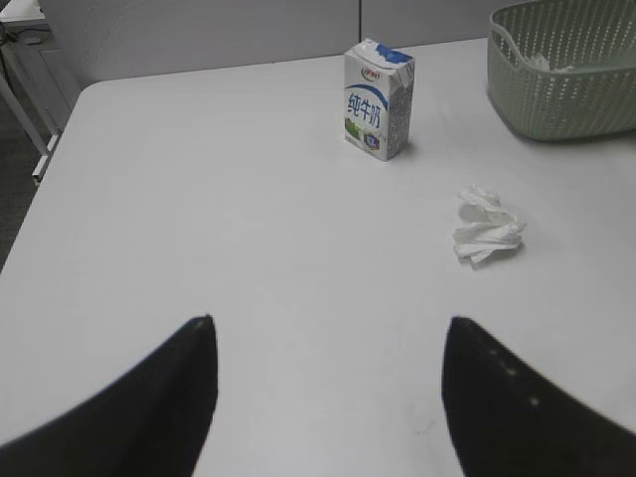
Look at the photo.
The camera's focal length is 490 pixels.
What depth would a depth sensor at the camera report for the surface at x=604, y=30, in millimetres? Leave out the unit. Answer: 593
Please compute the straight-line distance between the surface at x=185, y=16 and the surface at x=1, y=205. Answer in millimetres. Leave out the unit. Answer: 1406
Distance, the surface at x=369, y=204 to the surface at x=360, y=217, in millimetres? Leave out the unit. Answer: 20
Compare the depth of the surface at x=360, y=217 and the surface at x=1, y=205. Which is farther? Answer: surface at x=1, y=205
